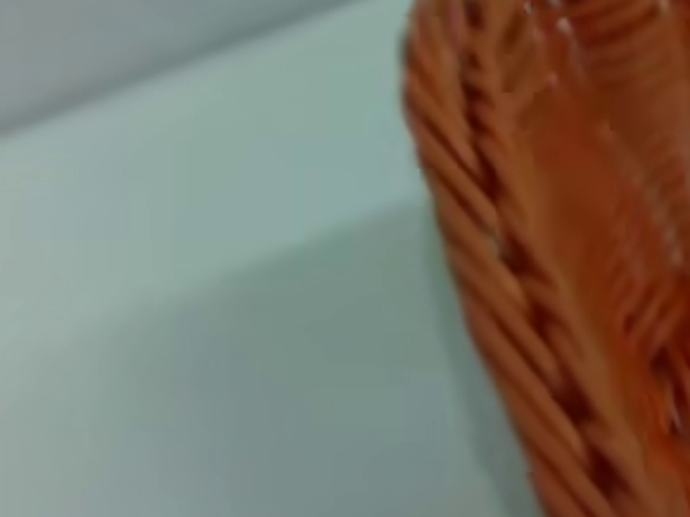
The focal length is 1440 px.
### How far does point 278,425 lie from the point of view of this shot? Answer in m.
0.345m or so.

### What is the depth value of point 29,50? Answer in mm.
It's 398mm away.

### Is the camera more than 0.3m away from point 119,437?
yes

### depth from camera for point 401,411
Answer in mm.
About 340mm from the camera.

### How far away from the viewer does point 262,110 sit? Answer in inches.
15.8in.

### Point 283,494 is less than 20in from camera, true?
yes

